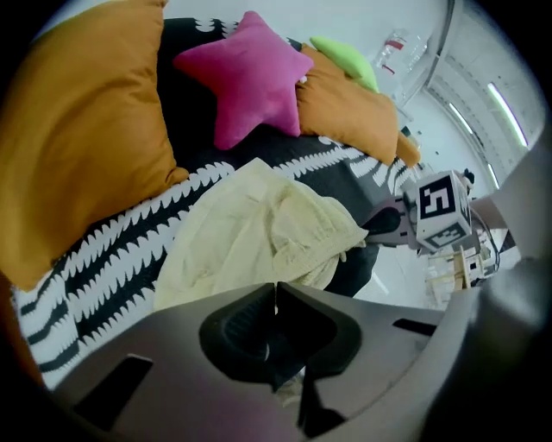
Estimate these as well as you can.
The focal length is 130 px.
Taking depth into account, what's the distance between the surface at (218, 123) and the surface at (329, 187), in m? Round it. Return JSON.
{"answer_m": 0.29}
Does the surface at (218, 123) fall at a range of less than 0.4 metres from the camera? Return JSON.
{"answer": true}
Range to the surface at (340, 196), in m? Round it. Return JSON.
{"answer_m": 0.28}
Would the surface at (329, 187) be more than 0.1 metres from the camera in this shot? Return JSON.
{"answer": true}
how far away is the surface at (234, 129) from the camera in this shot
Answer in m. Round it. Return JSON.
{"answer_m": 0.25}
Would you say the surface at (200, 179) or the surface at (316, 116) is farther from the camera? Return JSON.
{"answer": "surface at (316, 116)"}
How far is the surface at (366, 160) from me, looking through this camera, in m? Round it. Return JSON.
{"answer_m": 0.43}
